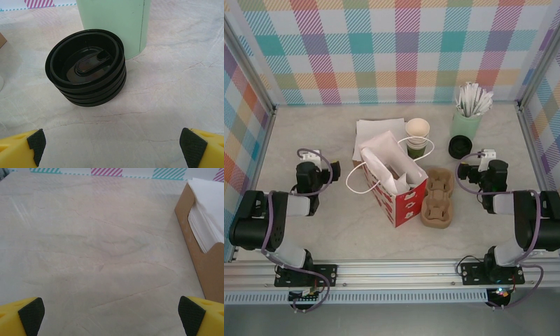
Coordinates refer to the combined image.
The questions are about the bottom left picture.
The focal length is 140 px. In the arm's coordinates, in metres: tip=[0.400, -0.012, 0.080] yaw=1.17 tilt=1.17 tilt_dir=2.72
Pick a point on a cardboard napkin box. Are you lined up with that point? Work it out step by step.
Cardboard napkin box: at (196, 248)
Going straight down, the gripper lands at: (107, 326)
Gap right in the picture ≈ 0.120 m
Gap up in the picture ≈ 0.092 m
Picture right, in the arm's axes = (cos(yaw), sin(yaw)) = (cos(1.17), sin(1.17)) = (0.390, 0.921)
Picture up, in the arm's axes = (-sin(yaw), cos(yaw)) = (-0.921, 0.390)
Move = gap right × picture right + gap up × picture up = 0.120 × (0.390, 0.921) + 0.092 × (-0.921, 0.390) = (-0.038, 0.146) m
Target = tip + move = (0.400, -0.012) + (-0.038, 0.146) = (0.362, 0.134) m
Distance to move = √((-0.038)² + 0.146²) = 0.151 m
Lined up (within 0.02 m)? 0.151 ≥ 0.02, so no
